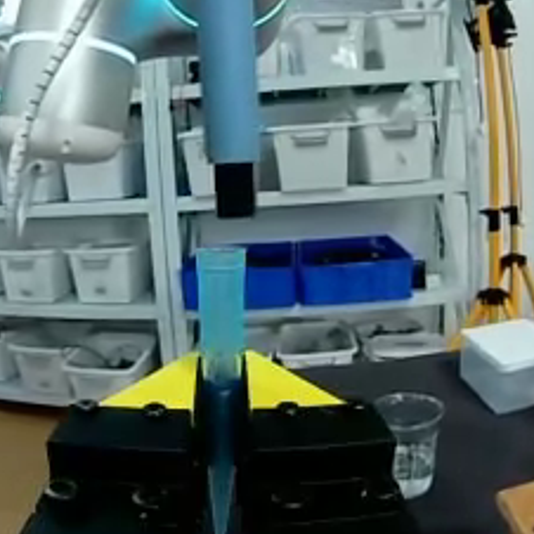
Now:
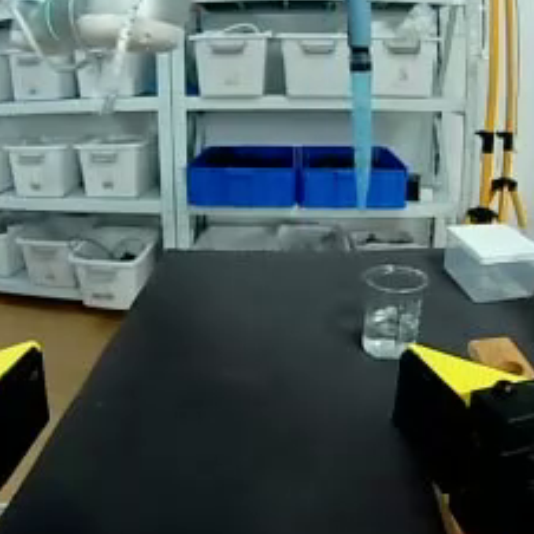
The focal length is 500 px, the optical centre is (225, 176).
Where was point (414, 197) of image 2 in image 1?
[421, 285]
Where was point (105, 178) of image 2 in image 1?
[97, 283]
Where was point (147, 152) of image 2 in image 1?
[140, 256]
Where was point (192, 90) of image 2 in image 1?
[183, 191]
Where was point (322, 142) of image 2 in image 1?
[321, 236]
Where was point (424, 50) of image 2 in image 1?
[420, 132]
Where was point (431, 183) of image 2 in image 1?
[437, 268]
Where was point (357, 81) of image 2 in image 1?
moved
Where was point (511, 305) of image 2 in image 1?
out of view
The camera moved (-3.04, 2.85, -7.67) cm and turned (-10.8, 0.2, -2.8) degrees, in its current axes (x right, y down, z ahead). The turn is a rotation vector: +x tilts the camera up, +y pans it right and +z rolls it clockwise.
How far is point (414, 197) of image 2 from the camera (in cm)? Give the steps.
Match in image 1: (421, 285)
Lens distortion: too large to triangulate
Depth by eye ~ 194.5 cm
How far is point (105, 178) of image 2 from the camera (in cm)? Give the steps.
Match in image 1: (97, 283)
Lens distortion: too large to triangulate
Depth by eye ~ 203.8 cm
